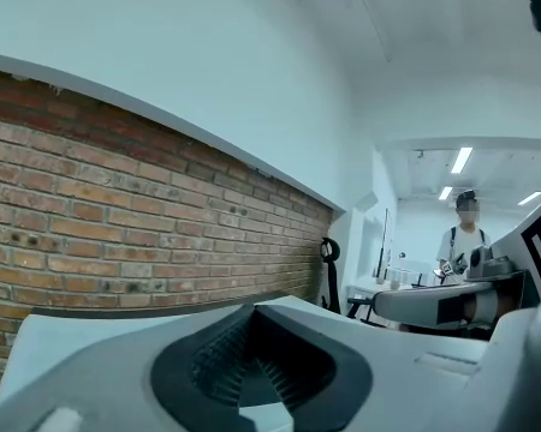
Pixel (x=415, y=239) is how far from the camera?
4778 millimeters.
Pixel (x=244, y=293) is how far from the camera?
894 millimeters.
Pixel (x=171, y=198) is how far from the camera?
595 millimeters.
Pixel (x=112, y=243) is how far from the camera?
447 millimeters.
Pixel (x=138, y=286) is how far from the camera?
510 millimeters.
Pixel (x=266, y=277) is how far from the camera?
1016 millimeters.
